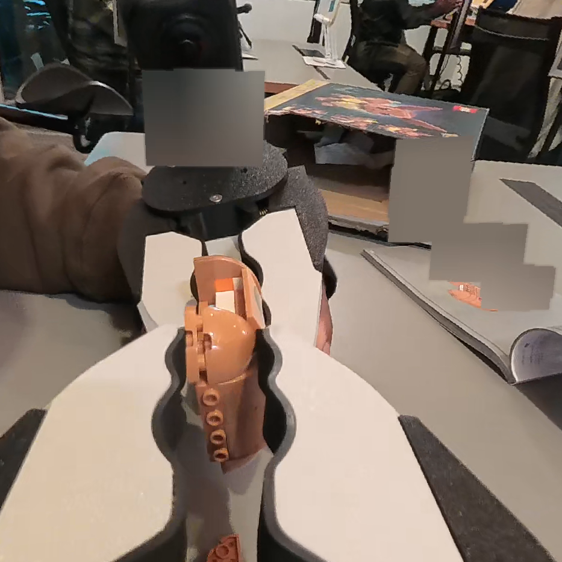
<question>Would you say the point at (407, 23) lies more than 210 in from where the camera is?
(A) Yes
(B) No</question>
<answer>(B)</answer>
<question>Camera distance of the point at (236, 332)?
(A) 11.4 in
(B) 2.5 in
(C) 1.2 in
(D) 5.3 in</question>
<answer>(D)</answer>
<question>Say the depth of the point at (145, 233).
(A) 5.6 in
(B) 8.9 in</question>
<answer>(B)</answer>
<question>Tell me the distance from the viewpoint to the point at (533, 335).
(A) 13.1 in
(B) 8.1 in</question>
<answer>(A)</answer>
<question>Based on this photo, what's the distance between the point at (257, 247) and the point at (407, 23)?
(A) 177.1 in
(B) 87.8 in</question>
<answer>(A)</answer>
